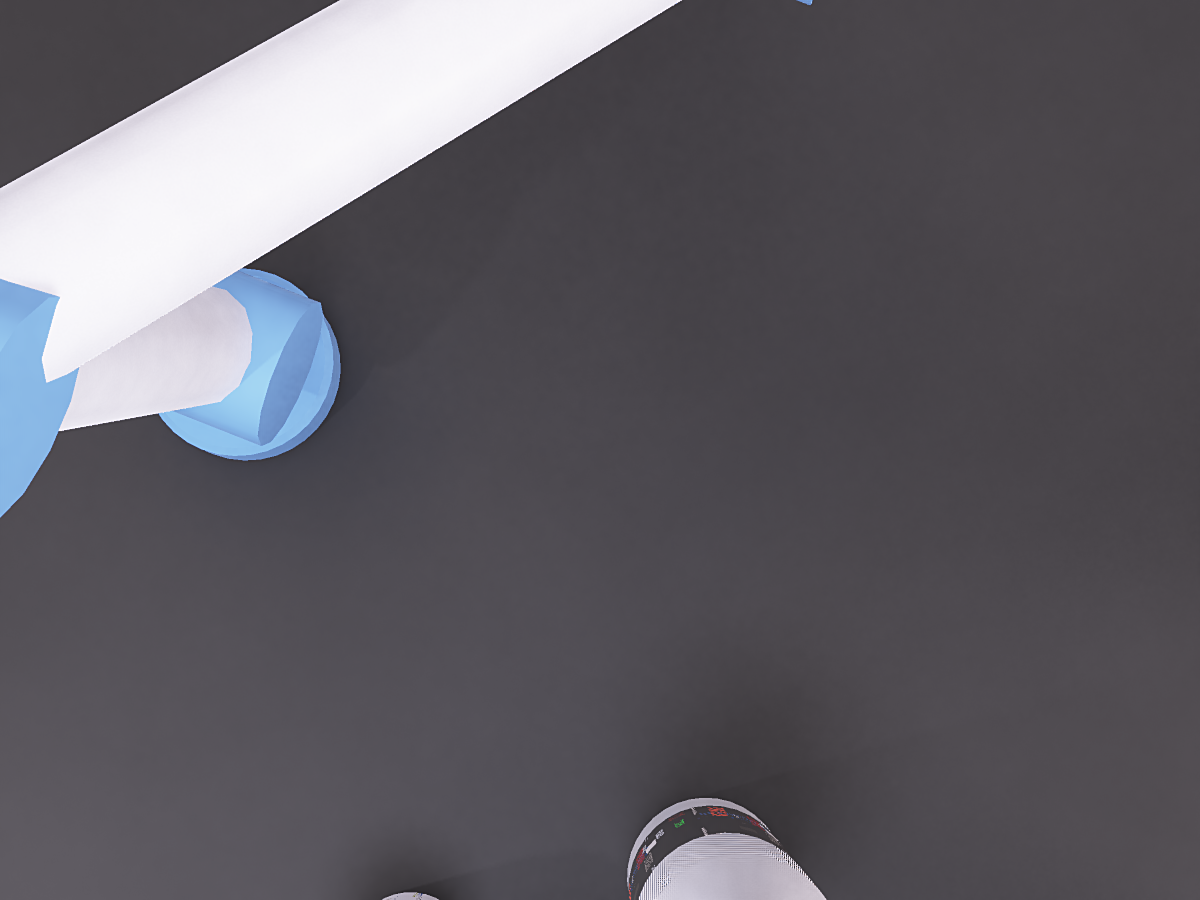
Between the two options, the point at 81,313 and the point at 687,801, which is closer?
the point at 81,313

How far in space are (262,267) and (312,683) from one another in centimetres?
23.9

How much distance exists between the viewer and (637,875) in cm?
84.5

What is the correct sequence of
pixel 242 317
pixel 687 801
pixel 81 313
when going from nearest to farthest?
pixel 81 313 → pixel 242 317 → pixel 687 801

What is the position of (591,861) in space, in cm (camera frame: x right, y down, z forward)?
(-0.5, 22.9, 94.4)

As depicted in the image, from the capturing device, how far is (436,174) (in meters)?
0.982

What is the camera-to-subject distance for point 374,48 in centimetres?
57.4

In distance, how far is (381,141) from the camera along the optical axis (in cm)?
57.9

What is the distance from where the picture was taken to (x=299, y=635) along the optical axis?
95.5cm

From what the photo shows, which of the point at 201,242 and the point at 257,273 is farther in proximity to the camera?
the point at 257,273

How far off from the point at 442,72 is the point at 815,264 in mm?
433

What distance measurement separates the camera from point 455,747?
3.116ft

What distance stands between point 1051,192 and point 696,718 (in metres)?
0.366

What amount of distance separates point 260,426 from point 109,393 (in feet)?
0.668

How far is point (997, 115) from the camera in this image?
0.987 metres

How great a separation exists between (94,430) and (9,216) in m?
0.453

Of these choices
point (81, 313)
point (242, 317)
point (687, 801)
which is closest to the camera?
point (81, 313)

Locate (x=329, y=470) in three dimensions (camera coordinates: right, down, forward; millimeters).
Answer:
(-154, 12, 965)

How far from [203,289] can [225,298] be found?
26.2 centimetres

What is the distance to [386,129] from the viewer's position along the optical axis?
22.77 inches

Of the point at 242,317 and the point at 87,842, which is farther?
the point at 87,842

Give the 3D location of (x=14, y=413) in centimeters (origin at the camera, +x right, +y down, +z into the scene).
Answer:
(-18.2, -1.1, 52.8)

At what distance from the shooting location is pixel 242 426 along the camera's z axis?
85.5 cm
